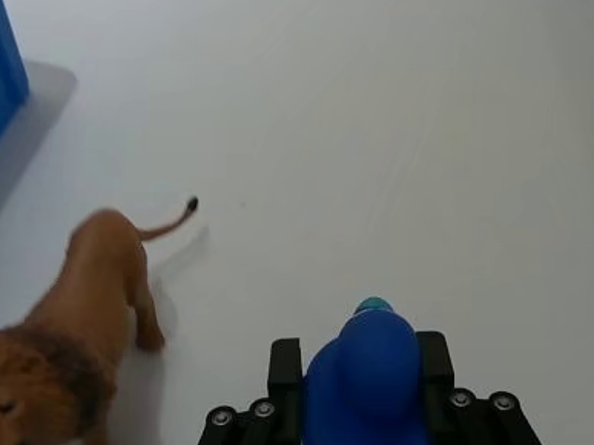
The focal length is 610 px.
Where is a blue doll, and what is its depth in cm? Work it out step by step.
Pixel: (367, 416)
Opposite edges: (304, 393), (418, 389)
Size in the image = √((418 - 304)² + (393 - 389)²) = 114 px
True size ≈ 3.0 cm
Distance from the camera = focal length × true size / size in the image = 610 × 3.0 / 114 = 16.1 cm
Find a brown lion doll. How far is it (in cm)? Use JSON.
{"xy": [46, 364], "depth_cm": 13.5}
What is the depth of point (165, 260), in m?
0.237
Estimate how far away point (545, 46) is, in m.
0.365
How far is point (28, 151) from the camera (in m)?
0.265
